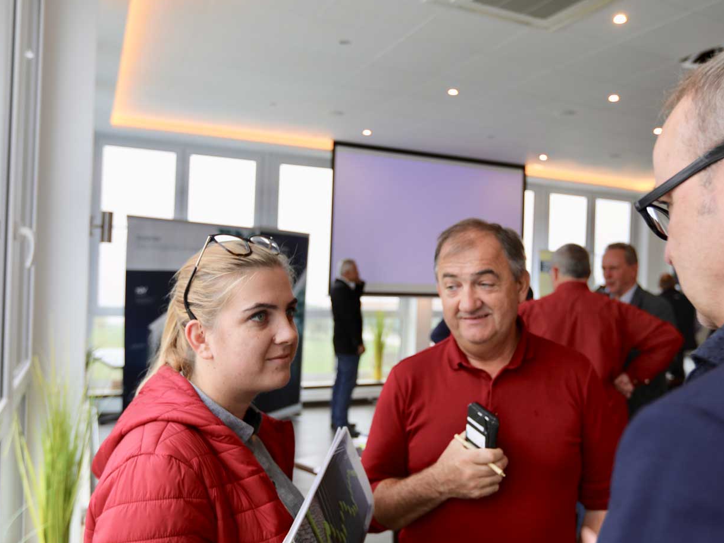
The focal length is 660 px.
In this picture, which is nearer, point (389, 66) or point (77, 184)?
point (77, 184)

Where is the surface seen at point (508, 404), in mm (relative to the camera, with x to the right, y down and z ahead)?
(377, 340, 1658)

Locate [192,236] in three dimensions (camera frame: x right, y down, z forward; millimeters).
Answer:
(-994, -206, 3945)

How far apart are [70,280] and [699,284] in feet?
11.6

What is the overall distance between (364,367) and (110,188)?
13.5ft

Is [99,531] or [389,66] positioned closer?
[99,531]

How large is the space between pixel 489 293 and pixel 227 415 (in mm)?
762

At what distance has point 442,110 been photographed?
691 centimetres

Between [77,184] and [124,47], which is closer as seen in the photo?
[77,184]

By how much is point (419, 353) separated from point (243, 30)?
12.6ft

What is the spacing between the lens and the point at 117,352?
26.1ft

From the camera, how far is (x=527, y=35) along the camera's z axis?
15.3 ft

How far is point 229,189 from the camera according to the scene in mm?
8896

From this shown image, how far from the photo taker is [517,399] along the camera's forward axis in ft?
5.45

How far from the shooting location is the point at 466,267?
1751mm

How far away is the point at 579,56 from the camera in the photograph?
5.02 metres

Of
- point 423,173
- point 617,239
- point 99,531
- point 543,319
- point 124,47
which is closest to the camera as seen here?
point 99,531

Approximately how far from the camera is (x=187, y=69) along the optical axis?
5992 mm

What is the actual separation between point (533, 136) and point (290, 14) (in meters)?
4.19

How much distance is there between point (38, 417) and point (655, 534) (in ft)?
11.5

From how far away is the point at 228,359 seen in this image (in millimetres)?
1328

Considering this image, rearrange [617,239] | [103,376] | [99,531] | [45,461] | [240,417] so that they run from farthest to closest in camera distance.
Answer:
[617,239] → [103,376] → [45,461] → [240,417] → [99,531]

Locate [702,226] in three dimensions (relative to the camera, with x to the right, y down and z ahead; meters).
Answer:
(0.36, -0.05, 0.68)
